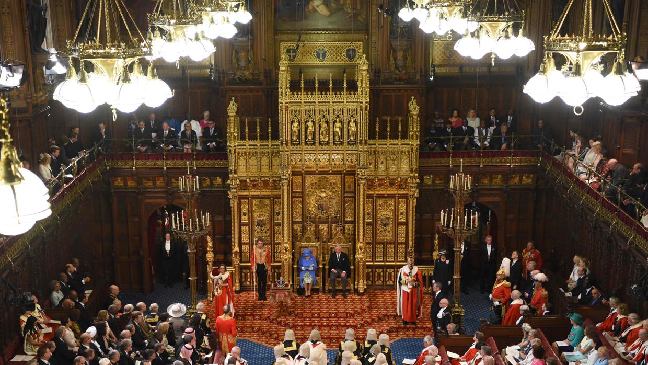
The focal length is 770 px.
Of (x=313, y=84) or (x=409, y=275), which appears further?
(x=313, y=84)

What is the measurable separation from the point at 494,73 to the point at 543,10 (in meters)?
2.23

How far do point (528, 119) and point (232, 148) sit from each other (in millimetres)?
8624

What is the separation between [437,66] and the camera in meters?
22.3

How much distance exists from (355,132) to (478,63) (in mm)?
5203

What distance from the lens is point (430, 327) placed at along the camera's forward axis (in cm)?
1831

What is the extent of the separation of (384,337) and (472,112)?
9.34 m

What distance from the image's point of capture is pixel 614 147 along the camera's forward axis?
1772cm

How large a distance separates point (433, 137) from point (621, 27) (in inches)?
221

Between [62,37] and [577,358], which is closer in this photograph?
[577,358]

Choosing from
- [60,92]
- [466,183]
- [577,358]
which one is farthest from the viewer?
[466,183]

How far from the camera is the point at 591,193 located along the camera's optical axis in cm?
1716

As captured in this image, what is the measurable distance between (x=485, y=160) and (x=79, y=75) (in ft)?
47.5

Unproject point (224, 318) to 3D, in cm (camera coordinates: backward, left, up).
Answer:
(-1608, 208, -285)

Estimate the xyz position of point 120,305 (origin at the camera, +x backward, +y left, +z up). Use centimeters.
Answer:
(-1633, 433, -262)

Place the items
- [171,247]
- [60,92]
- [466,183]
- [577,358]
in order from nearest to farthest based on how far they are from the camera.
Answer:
[60,92] < [577,358] < [466,183] < [171,247]

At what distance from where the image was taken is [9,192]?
15.2ft

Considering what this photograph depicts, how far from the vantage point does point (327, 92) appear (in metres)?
19.2

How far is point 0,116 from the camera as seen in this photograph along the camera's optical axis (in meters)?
4.89

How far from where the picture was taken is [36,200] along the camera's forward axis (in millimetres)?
4695

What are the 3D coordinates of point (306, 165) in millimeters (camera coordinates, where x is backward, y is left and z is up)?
(-19516, 445, 432)

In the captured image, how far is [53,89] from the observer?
18266 mm

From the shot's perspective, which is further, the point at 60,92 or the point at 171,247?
the point at 171,247
